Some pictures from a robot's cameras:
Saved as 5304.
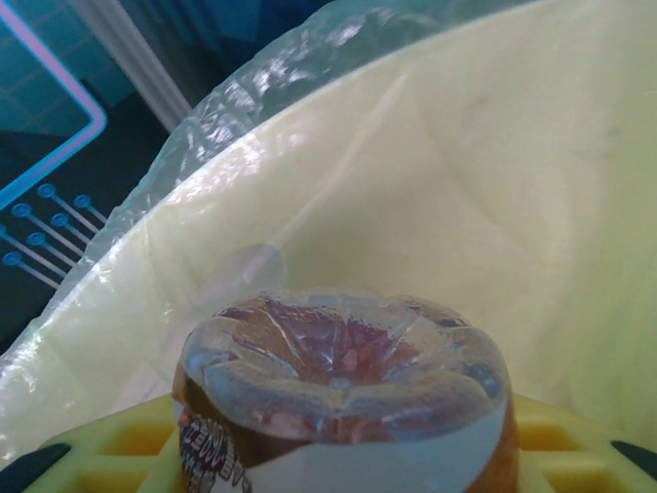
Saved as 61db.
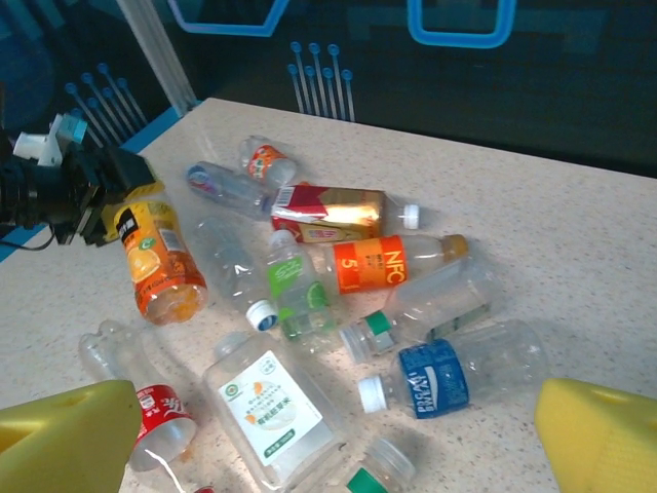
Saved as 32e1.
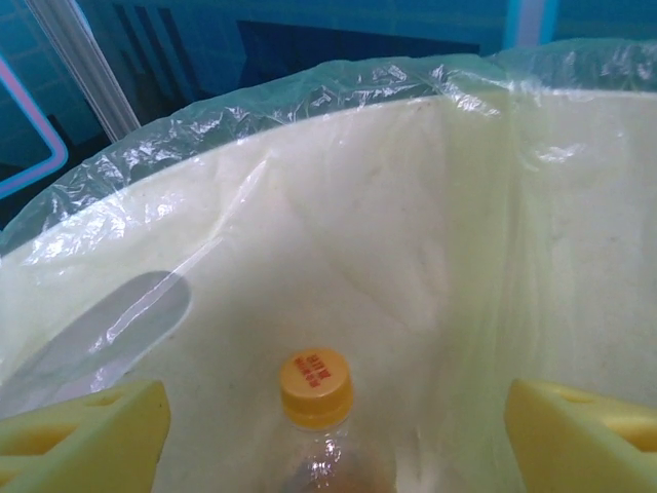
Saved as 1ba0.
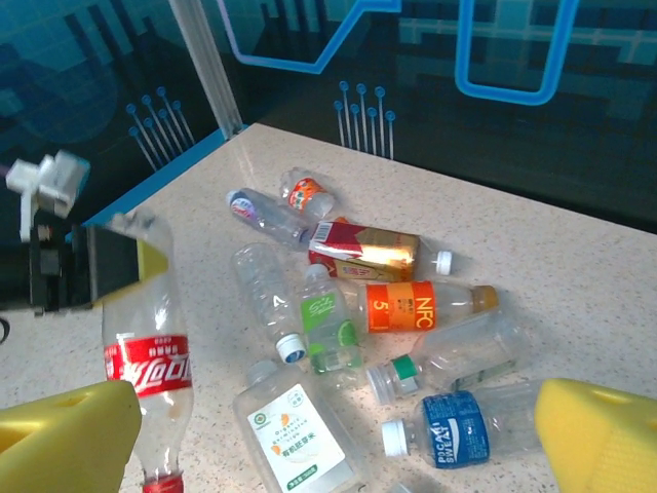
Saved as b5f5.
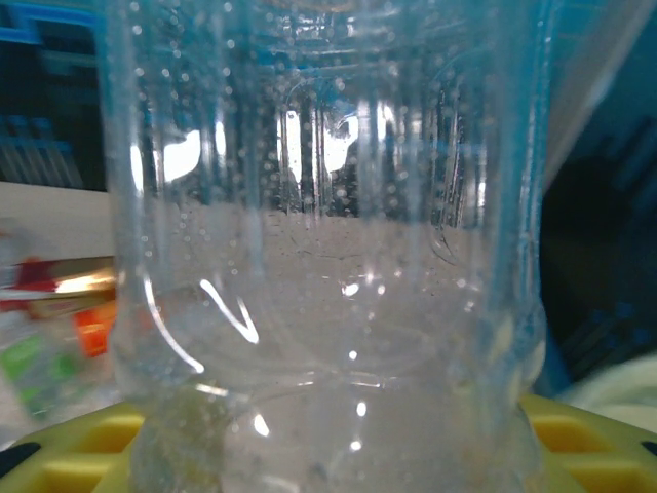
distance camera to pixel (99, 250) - 24.5in
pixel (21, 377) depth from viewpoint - 16.4in
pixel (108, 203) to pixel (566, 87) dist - 29.6in
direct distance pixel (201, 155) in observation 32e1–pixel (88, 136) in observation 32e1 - 19.7in
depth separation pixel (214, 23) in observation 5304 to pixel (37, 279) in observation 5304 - 8.6in
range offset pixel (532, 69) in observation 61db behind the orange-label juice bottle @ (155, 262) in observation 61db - 4.9in
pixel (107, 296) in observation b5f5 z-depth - 20.5in
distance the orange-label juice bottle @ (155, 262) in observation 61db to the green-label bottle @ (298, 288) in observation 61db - 5.6in
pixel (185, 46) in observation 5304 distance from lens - 15.7in
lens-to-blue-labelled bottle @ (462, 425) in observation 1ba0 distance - 13.5in
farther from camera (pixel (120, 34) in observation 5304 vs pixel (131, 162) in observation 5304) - pixel (131, 162) in observation 5304
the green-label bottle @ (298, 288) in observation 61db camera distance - 16.6in
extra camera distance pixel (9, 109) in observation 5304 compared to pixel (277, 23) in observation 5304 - 7.3in
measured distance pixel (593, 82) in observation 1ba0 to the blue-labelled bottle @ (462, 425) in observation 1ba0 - 16.6in
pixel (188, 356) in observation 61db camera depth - 18.1in
